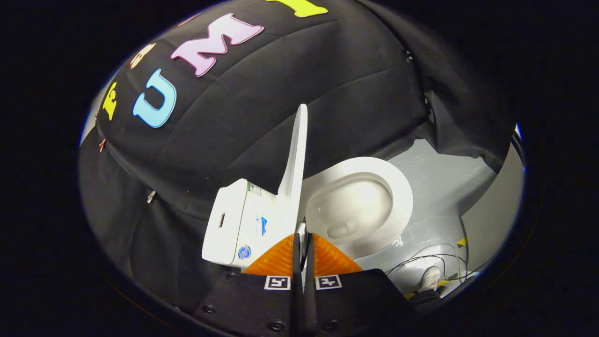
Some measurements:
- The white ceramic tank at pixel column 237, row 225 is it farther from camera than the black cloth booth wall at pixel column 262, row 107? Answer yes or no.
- No.
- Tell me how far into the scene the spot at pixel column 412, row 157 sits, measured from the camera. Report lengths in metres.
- 0.795 m.
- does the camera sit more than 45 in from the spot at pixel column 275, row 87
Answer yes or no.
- No.
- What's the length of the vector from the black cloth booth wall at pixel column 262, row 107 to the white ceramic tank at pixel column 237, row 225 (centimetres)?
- 53.3 cm.
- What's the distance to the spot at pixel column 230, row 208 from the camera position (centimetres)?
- 49.6 cm.
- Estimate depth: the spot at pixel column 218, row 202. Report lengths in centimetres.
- 56.7 cm.
